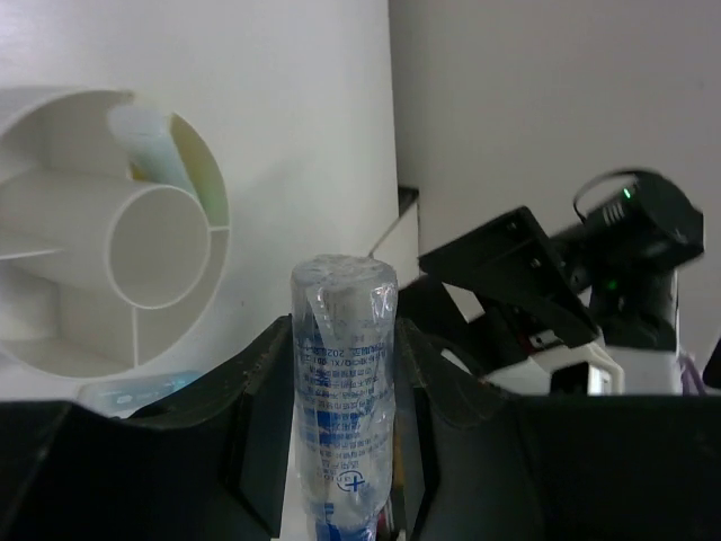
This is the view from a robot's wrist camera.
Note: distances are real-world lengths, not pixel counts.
The estimated distance from the point at (x=169, y=95) to the point at (x=441, y=356) is 33 cm.
The range from the camera to the point at (x=441, y=356) is 10 cm.
Along the camera's viewing axis, the point at (x=357, y=28) is 57 cm out.
The camera depth at the point at (x=442, y=410) is 7 cm.
The photo places the point at (x=169, y=95) at a depth of 34 cm.
